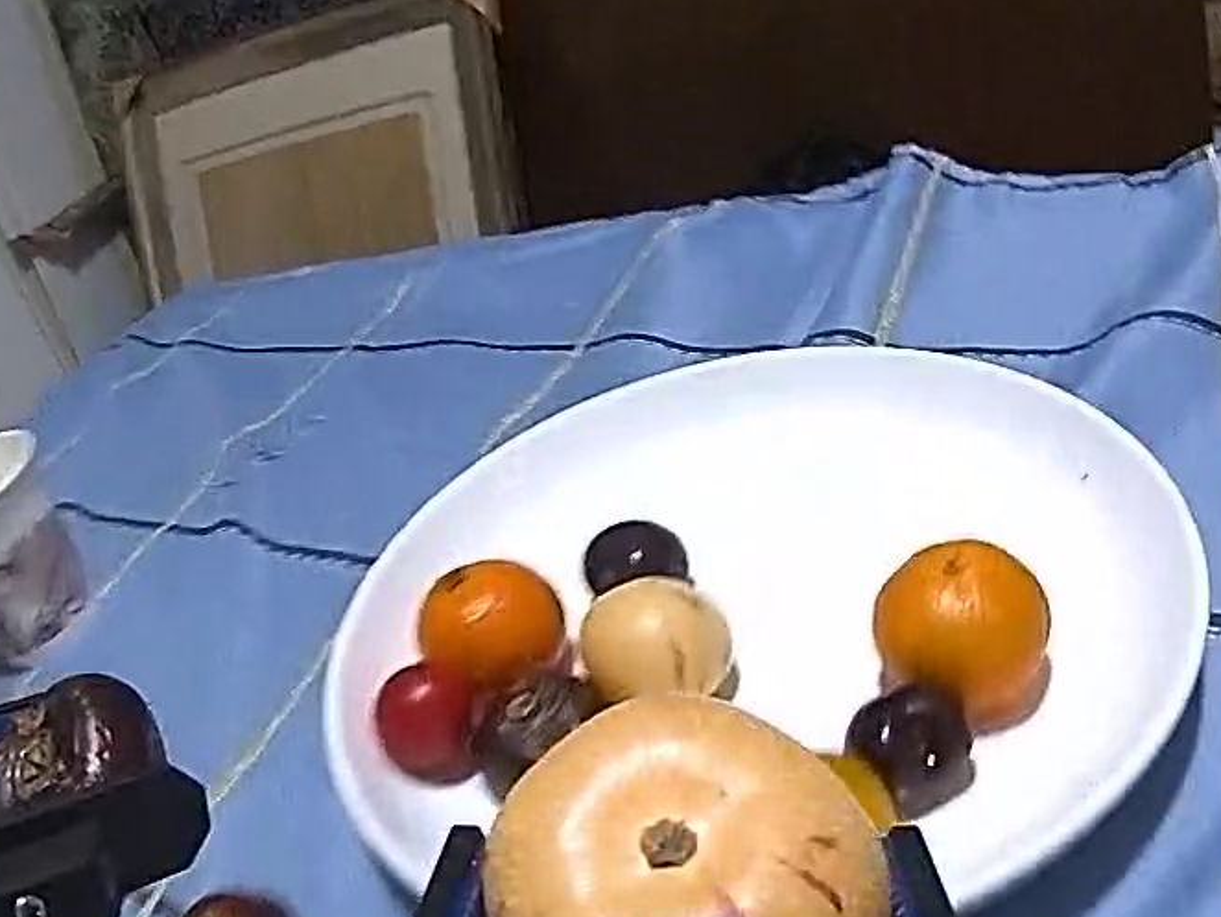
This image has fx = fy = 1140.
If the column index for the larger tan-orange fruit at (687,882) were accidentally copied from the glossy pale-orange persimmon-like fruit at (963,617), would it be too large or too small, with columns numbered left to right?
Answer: Too large
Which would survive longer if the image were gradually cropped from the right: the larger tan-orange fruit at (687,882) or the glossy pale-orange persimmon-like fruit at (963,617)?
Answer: The larger tan-orange fruit
